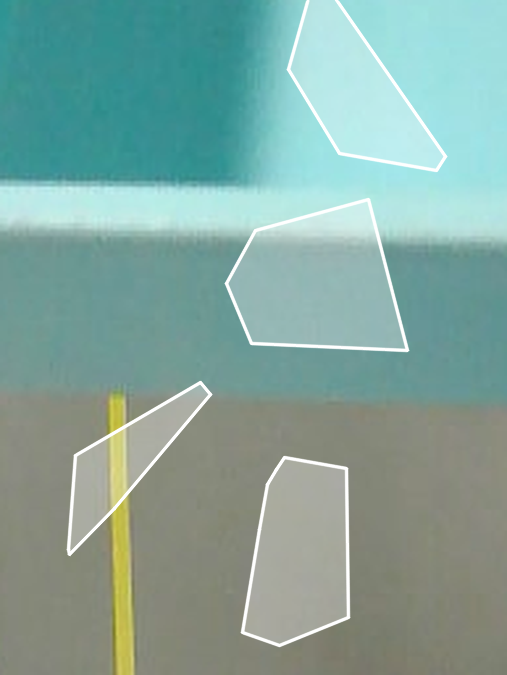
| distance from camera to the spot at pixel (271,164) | 21.0 centimeters. |
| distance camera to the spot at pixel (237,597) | 195.3 centimeters. |
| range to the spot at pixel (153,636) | 216.9 centimeters. |
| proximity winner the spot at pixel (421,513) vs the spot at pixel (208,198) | The spot at pixel (208,198). |
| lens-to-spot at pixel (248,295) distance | 10.8 centimeters. |
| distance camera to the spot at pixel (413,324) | 11.7 centimeters. |
